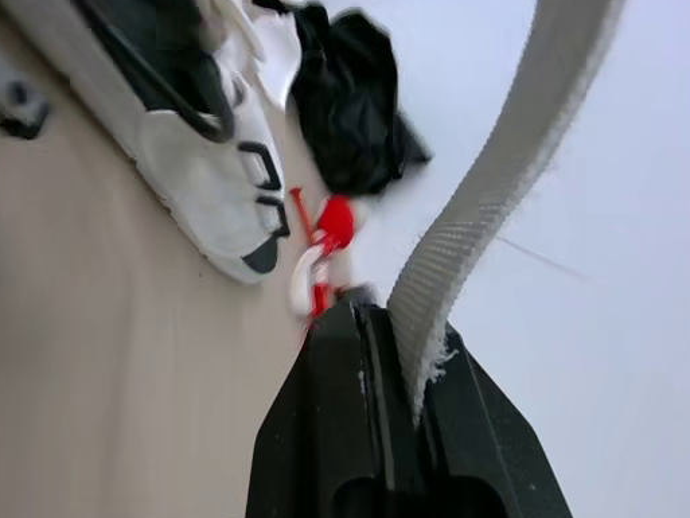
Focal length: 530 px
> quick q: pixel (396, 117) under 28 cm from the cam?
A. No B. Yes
A
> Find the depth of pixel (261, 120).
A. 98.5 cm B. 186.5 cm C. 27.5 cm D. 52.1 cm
C
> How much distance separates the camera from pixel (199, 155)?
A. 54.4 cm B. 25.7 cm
B
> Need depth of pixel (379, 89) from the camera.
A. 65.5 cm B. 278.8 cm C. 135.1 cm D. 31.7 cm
A
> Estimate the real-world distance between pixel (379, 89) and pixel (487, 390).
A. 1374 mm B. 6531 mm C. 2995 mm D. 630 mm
D
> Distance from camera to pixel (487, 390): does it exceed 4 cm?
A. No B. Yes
B
